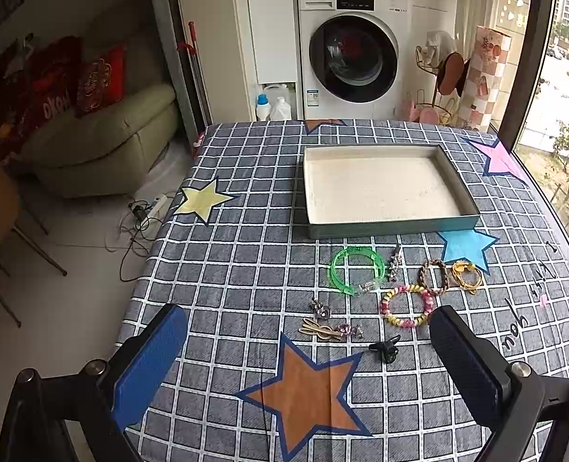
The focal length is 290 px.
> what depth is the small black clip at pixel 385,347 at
31.1cm
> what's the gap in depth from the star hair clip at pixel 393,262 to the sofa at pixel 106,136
63.3cm
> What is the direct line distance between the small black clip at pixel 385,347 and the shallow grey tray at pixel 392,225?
18.8cm
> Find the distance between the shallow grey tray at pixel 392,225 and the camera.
41.8cm
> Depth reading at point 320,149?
55.9cm
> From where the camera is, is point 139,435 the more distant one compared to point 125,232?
no
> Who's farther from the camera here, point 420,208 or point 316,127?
point 316,127
